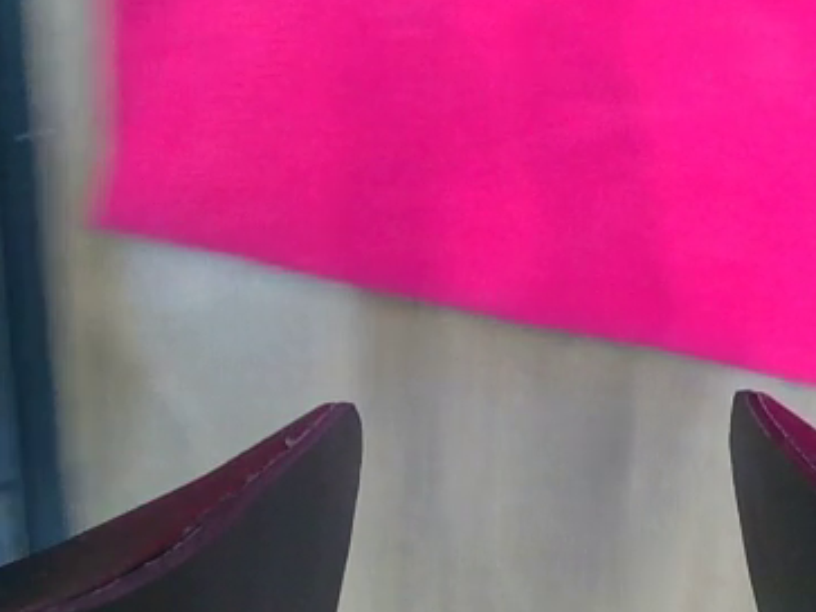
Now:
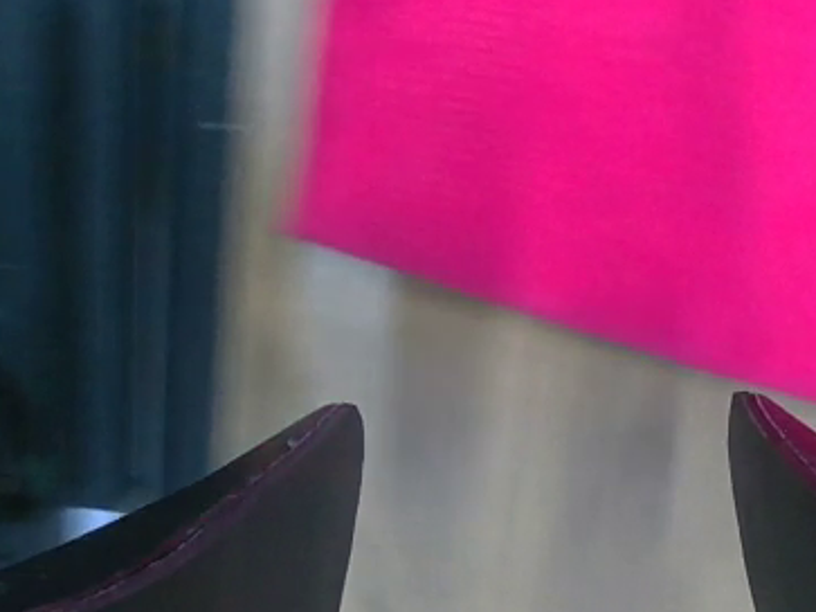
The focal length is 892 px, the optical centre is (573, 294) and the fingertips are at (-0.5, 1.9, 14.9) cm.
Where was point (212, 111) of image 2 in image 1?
[16, 119]
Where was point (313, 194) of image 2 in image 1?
[118, 187]
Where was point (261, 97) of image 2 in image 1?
[60, 102]
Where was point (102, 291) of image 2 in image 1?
out of view
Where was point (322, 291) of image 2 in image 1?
[142, 281]
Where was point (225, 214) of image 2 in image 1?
[40, 216]
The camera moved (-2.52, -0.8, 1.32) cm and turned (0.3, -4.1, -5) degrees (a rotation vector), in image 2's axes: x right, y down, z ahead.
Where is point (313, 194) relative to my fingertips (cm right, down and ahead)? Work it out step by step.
In image 1: (118, 187)
Lens distortion: small
Without the rotation = (118, 187) rotated by (-0.3, 4.1, 5) degrees = (206, 160)
Shift in x = 206 - 313 = -107 px
Pixels from centre = 206 - 573 = -367 px
Depth = (focal length * move right - pixels from centre * move ahead) / shift = (892 * (-2.52) - (-367) * 1.32) / (-107) = (-2247.84 - (-484.44)) / (-107) = -1763.4 / (-107) = 16.5 cm
Right of the camera = (x - centre x) * depth / focal length = (313 - 573) * 16.5 / 892 = -4.8 cm
Down from the camera = (y - centre y) * depth / focal length = (194 - 294) * 16.5 / 892 = -1.8 cm
Offset = (right, down, depth) - fingertips = (-4.8, -1.8, 16.5) - (-0.5, 1.9, 14.9) = (-4.3, -3.7, 1.6) cm
Would the fingertips close on that exact spot? no
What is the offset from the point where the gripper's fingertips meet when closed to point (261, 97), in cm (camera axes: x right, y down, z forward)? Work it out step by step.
In image 1: (60, 102)
Lens distortion: small
Without the rotation = (60, 102) rotated by (-0.3, 4.1, 5) degrees = (160, 74)
Shift in x = 160 - 261 = -101 px
Pixels from centre = 160 - 573 = -413 px
Depth = (focal length * move right - pixels from centre * move ahead) / shift = (892 * (-2.52) - (-413) * 1.32) / (-101) = (-2247.84 - (-545.16)) / (-101) = -1702.68 / (-101) = 16.9 cm
Right of the camera = (x - centre x) * depth / focal length = (261 - 573) * 16.9 / 892 = -5.9 cm
Down from the camera = (y - centre y) * depth / focal length = (97 - 294) * 16.9 / 892 = -3.7 cm
Offset = (right, down, depth) - fingertips = (-5.9, -3.7, 16.9) - (-0.5, 1.9, 14.9) = (-5.4, -5.6, 2.0) cm
Would the fingertips close on that exact spot? no
